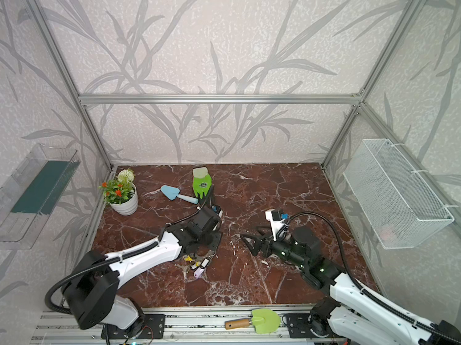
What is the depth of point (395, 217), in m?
0.785
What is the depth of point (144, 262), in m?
0.490
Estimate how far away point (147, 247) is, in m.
0.512
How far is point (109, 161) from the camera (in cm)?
123.2
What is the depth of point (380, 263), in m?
0.889
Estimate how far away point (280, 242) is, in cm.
67.9
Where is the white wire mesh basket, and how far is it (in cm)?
(399, 215), 77.8 cm
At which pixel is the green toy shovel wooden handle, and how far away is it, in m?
(267, 318), 0.762 m
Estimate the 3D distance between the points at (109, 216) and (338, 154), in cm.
116.6
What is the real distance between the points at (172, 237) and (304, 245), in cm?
34.0
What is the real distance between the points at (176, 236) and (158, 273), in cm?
35.5
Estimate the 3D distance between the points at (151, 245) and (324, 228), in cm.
79.8
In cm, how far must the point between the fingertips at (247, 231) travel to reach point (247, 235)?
6.1
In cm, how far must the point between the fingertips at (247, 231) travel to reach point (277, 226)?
11.4
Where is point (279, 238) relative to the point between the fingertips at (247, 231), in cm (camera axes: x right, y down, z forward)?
7.8, 0.2, -9.3
